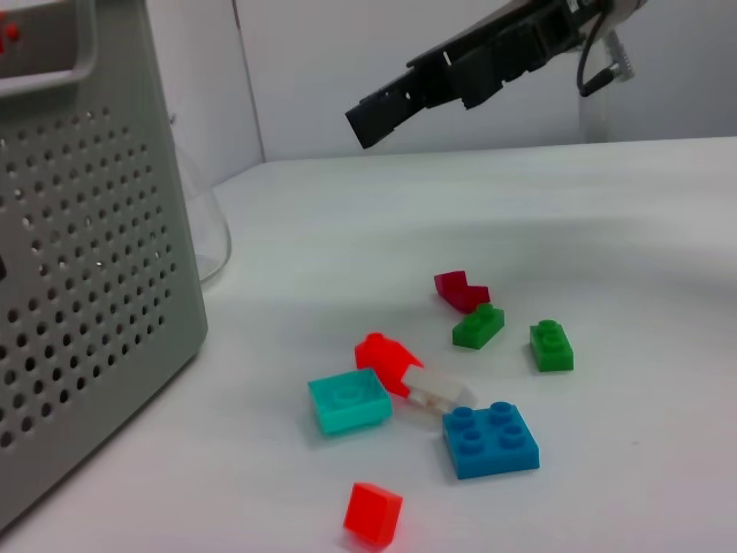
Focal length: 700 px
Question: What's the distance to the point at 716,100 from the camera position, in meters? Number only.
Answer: 0.775

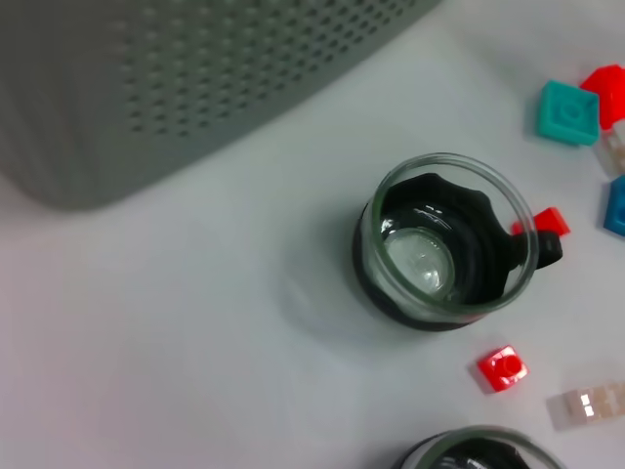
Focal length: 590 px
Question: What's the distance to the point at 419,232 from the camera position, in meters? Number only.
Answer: 0.295

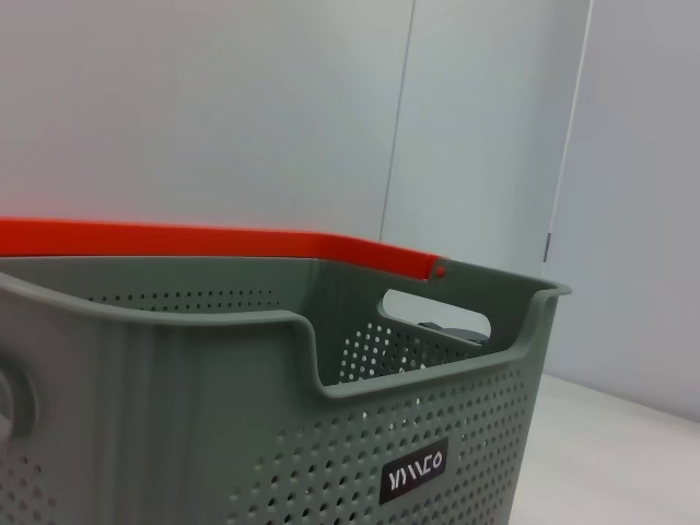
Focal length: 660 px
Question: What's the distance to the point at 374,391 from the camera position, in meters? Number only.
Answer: 0.305

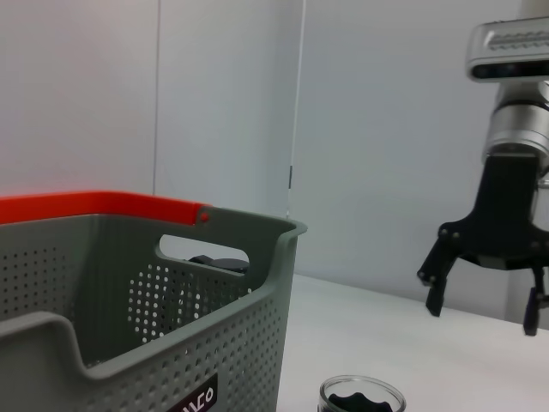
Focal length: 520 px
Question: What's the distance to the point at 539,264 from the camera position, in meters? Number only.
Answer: 0.419

